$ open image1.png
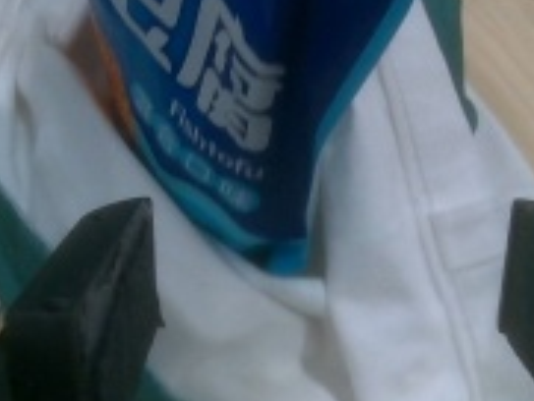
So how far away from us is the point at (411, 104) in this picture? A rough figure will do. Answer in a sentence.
The estimated depth of the point at (411, 104) from the camera is 24cm.
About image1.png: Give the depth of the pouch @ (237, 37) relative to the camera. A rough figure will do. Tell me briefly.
The pouch @ (237, 37) is at a depth of 16cm.
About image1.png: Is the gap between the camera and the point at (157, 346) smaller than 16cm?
Nope
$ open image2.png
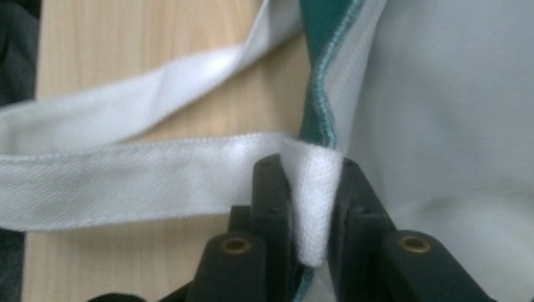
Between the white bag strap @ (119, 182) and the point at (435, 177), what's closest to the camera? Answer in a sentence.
In the comparison between the white bag strap @ (119, 182) and the point at (435, 177), the closer to the camera is the white bag strap @ (119, 182).
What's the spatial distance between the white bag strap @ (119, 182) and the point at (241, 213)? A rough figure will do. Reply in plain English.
Straight-line distance, the white bag strap @ (119, 182) to the point at (241, 213): 4cm.
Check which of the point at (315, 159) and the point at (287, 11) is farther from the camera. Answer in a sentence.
Looking at the point at (315, 159) and the point at (287, 11), the one further back is the point at (287, 11).
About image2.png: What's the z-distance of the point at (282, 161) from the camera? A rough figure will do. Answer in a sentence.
Seen from the camera, the point at (282, 161) lies at a depth of 10cm.
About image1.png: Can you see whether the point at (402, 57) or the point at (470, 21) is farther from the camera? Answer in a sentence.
Seen from the camera, of the point at (402, 57) and the point at (470, 21) the further one is the point at (470, 21).
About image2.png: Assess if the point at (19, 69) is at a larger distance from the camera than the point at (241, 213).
Yep
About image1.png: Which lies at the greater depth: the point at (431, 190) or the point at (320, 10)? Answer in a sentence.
In terms of distance to the camera, between the point at (431, 190) and the point at (320, 10) the larger belongs to the point at (431, 190).
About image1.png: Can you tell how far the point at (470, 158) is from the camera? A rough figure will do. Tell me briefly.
The scene depth at the point at (470, 158) is 25cm.
